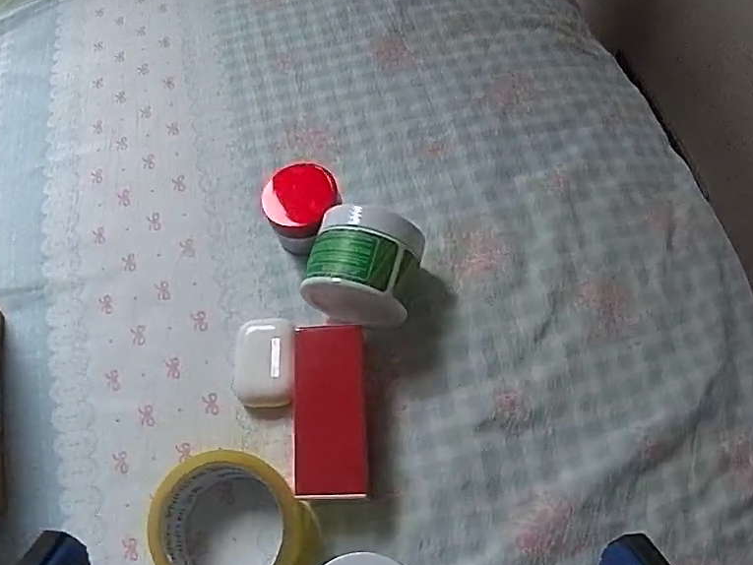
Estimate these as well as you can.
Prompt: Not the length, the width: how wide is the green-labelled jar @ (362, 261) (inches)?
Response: 2.4 in

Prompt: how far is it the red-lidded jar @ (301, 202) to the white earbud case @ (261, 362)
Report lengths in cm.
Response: 11.1 cm

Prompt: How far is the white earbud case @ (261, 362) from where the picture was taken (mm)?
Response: 388 mm

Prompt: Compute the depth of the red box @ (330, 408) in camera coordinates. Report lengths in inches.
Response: 13.9 in

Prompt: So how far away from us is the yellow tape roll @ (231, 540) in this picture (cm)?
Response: 37.6 cm

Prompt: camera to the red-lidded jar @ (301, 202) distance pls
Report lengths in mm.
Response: 396 mm

